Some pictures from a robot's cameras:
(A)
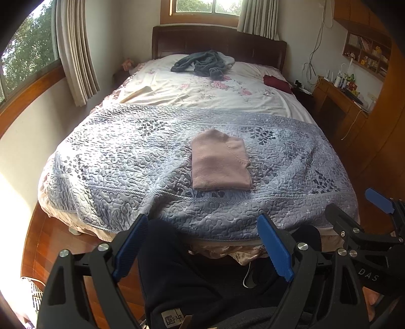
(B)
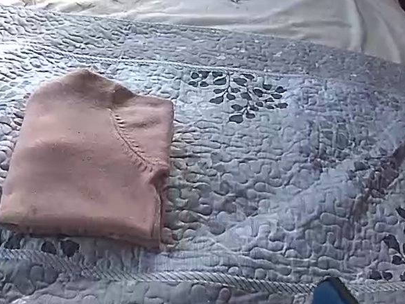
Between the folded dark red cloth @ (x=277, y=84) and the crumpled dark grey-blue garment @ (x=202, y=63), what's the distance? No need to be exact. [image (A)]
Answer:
Approximately 84 centimetres
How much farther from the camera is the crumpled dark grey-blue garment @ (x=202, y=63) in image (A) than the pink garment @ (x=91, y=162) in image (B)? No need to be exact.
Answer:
75 centimetres
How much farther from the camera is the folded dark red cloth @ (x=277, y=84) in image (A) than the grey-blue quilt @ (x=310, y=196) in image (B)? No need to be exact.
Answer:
77 centimetres
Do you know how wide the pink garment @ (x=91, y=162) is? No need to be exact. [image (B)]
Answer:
Approximately 22 centimetres
